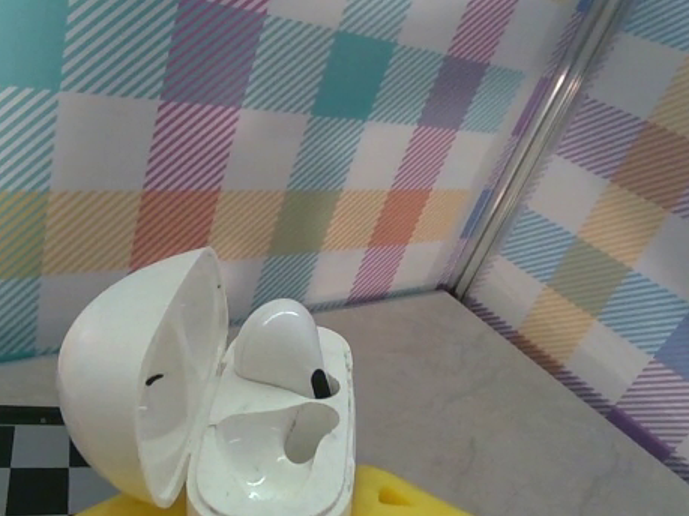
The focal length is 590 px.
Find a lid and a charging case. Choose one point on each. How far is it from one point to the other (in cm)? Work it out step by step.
Lid: at (143, 351), depth ~ 6.7 cm
Charging case: at (159, 411), depth ~ 7.1 cm
Difference in the image plane ~ 0.8 cm
Depth difference = 7.1 - 6.7 = 0.4 cm
Distance = sqrt(difference in the image plane**2 + depth difference**2) = sqrt(0.8**2 + 0.4**2) = 0.9 cm
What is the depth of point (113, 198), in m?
0.546
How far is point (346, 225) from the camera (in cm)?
76.2
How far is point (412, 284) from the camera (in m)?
0.936
